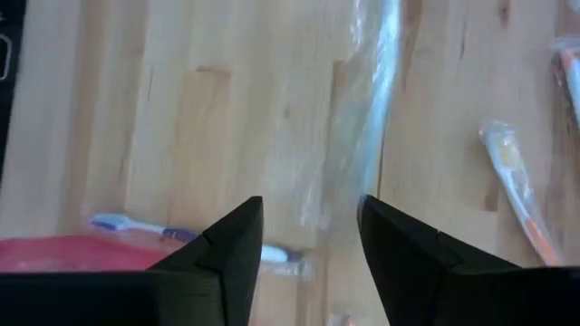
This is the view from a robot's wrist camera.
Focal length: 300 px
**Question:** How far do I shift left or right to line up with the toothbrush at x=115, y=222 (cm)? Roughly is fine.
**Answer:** Left by 16 cm.

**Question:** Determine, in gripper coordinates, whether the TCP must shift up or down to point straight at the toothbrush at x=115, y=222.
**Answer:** Down.

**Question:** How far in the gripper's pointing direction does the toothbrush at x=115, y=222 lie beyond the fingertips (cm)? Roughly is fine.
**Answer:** About 12 cm.

